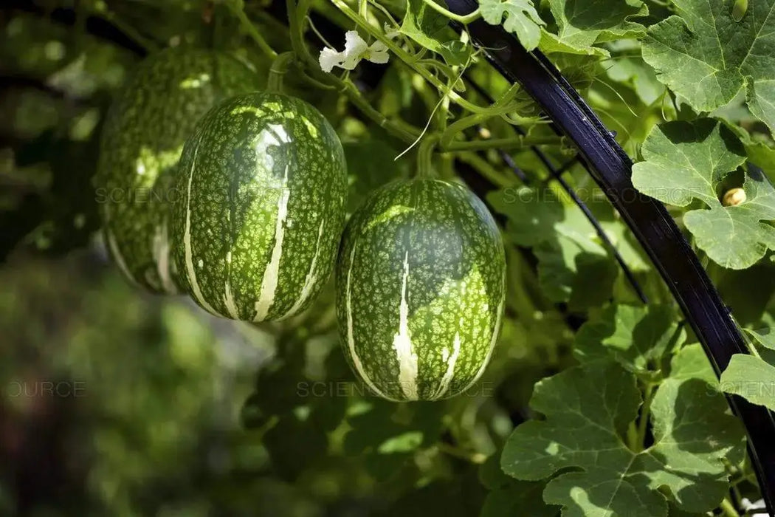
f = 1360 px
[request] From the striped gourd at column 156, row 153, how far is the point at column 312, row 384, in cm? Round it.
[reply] Close to 42 centimeters.
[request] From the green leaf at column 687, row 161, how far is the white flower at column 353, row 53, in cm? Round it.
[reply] Close to 33 centimeters.
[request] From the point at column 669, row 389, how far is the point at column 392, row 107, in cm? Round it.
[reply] Close to 55 centimeters.
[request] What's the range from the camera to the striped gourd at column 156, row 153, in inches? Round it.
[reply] 58 inches, roughly.
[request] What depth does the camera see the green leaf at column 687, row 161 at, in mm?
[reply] Looks like 1232 millimeters.
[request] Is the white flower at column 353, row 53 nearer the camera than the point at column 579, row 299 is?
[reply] Yes
